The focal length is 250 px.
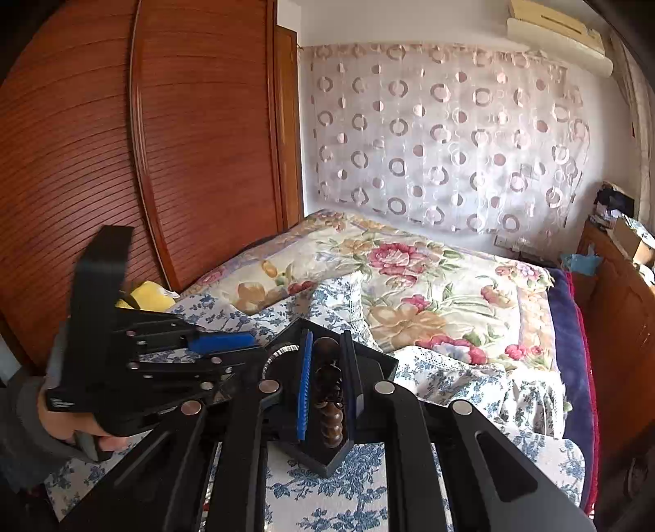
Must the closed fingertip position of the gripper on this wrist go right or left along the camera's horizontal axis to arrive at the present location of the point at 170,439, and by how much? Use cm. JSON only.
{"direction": "left", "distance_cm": 4.7}

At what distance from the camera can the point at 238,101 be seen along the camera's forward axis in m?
0.872

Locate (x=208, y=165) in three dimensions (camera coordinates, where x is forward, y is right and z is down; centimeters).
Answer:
(88.7, -48.2, -45.6)

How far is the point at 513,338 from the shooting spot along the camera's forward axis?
63.2 centimetres

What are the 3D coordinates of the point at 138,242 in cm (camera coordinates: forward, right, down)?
(73.2, -68.7, -12.3)

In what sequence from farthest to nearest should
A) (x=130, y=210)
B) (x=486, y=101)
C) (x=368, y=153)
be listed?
(x=368, y=153)
(x=486, y=101)
(x=130, y=210)

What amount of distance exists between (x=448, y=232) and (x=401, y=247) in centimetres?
92.2

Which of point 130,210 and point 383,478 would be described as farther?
point 130,210

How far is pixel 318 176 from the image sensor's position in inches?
85.98

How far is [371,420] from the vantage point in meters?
0.070

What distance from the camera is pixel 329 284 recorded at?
0.862 meters

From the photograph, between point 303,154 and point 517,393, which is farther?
point 303,154

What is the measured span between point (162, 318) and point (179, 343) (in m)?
0.030

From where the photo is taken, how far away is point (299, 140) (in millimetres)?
2069

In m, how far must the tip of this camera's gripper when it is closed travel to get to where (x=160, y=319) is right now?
0.152

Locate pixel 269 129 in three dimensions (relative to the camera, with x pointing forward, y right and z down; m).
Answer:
(1.093, -0.284, -0.736)

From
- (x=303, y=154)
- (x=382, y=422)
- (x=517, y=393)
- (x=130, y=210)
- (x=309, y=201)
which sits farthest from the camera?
(x=309, y=201)

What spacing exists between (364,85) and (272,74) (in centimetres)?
96.6

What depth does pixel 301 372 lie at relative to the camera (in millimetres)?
89

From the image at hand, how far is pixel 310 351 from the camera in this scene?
4.15 inches

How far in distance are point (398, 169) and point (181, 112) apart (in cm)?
159.1

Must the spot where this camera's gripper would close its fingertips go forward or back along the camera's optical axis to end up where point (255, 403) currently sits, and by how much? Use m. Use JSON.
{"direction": "back", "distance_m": 0.060}

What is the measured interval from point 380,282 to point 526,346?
0.591 m

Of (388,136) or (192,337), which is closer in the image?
(192,337)

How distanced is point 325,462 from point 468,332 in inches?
27.16

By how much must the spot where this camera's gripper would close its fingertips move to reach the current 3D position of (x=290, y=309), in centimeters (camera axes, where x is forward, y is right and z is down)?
(63.1, -10.8, 6.7)

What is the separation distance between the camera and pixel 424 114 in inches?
57.71
